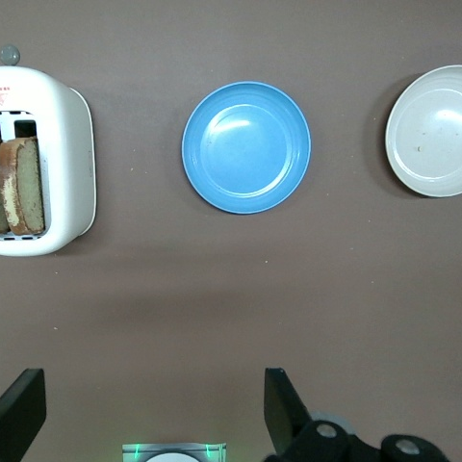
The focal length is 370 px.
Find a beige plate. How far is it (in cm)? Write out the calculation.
Location: (435, 131)
Edges: (434, 69), (434, 196)
Size in pixels = 196 - 69 = 127 px
Actual size ≈ 19.6 cm
Depth = focal length · actual size / size in pixels = 370 · 19.6 / 127 = 57.1 cm
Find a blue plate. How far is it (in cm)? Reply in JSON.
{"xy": [245, 147], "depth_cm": 58.4}
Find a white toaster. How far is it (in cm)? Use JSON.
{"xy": [66, 145], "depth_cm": 44.2}
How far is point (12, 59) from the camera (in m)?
0.43
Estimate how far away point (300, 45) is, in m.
0.56
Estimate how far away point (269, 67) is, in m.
0.57
